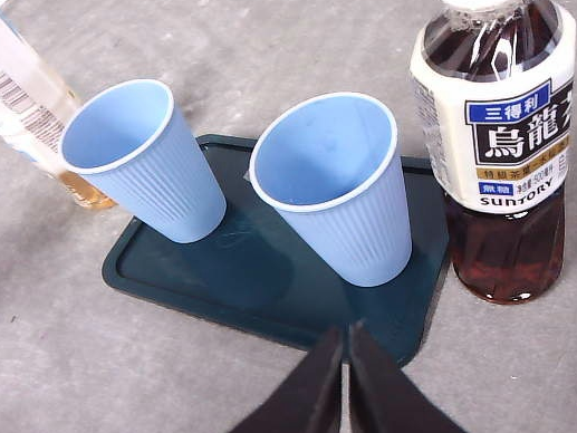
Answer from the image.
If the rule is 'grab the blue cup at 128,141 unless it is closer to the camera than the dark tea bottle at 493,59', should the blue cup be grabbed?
Yes
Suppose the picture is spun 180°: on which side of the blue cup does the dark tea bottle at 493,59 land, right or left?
Left
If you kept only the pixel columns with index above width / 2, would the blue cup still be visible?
No
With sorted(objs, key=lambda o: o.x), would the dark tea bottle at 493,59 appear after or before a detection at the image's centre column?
After
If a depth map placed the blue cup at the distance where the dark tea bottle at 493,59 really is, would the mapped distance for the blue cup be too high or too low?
Too low
